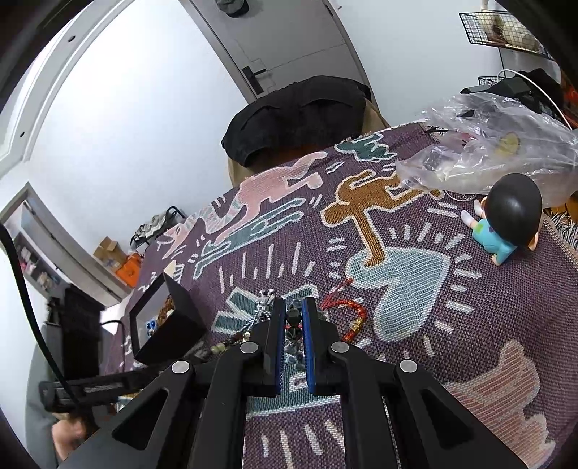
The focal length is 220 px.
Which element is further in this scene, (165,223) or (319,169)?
(165,223)

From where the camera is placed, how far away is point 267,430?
0.16 m

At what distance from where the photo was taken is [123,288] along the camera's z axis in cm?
222.8

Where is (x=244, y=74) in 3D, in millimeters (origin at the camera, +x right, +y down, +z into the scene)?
(-339, -1220, 1181)

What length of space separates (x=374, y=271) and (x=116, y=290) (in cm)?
314.8

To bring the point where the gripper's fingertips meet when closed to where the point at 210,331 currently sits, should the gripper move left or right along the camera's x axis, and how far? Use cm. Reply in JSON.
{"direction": "left", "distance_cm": 11.1}

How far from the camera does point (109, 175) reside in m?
1.48

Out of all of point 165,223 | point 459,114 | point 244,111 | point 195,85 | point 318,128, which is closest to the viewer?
point 459,114

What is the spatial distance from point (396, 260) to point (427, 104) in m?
1.09

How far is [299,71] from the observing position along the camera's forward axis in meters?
1.21

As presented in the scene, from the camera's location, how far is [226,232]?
16.88 inches

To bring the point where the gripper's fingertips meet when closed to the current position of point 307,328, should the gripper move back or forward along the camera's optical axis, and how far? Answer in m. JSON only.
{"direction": "back", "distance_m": 0.036}

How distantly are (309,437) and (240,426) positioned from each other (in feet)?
0.48

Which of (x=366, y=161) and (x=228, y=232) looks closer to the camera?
(x=366, y=161)

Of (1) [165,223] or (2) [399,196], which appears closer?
(2) [399,196]

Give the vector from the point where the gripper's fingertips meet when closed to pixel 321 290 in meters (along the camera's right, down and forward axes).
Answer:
(0.031, 0.011, 0.113)

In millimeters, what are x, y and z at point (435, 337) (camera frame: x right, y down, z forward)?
(122, 77, 151)

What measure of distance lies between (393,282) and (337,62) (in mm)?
1699

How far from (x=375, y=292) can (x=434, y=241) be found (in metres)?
0.09

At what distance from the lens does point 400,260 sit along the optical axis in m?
0.22

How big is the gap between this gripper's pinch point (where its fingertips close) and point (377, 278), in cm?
12.5

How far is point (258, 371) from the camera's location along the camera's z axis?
2.87 inches

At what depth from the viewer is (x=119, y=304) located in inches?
89.13

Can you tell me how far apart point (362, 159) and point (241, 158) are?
38.1 cm

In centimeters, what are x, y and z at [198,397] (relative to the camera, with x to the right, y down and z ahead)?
(-3.4, 5.4, 6.2)

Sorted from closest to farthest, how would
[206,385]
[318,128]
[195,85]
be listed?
1. [206,385]
2. [318,128]
3. [195,85]

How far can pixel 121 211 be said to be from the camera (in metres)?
1.76
